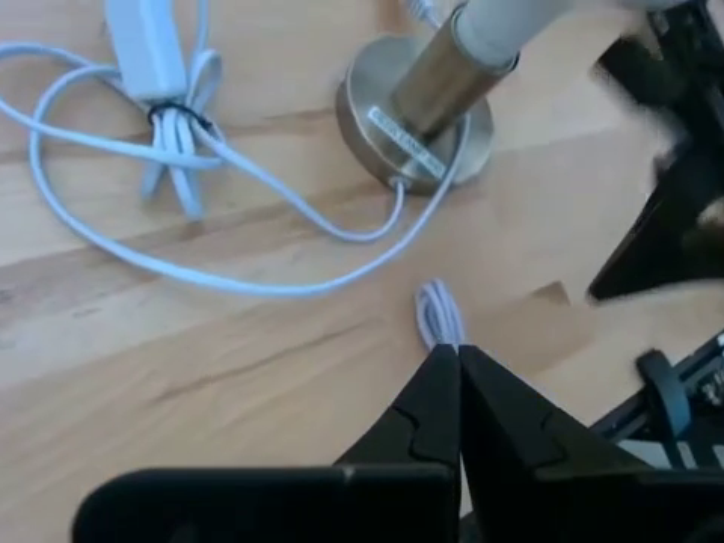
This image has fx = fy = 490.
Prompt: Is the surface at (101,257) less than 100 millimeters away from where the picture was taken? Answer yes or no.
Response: No

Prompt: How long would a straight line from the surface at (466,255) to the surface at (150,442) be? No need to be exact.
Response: 187 millimeters

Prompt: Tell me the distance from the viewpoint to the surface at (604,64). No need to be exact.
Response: 192 millimeters

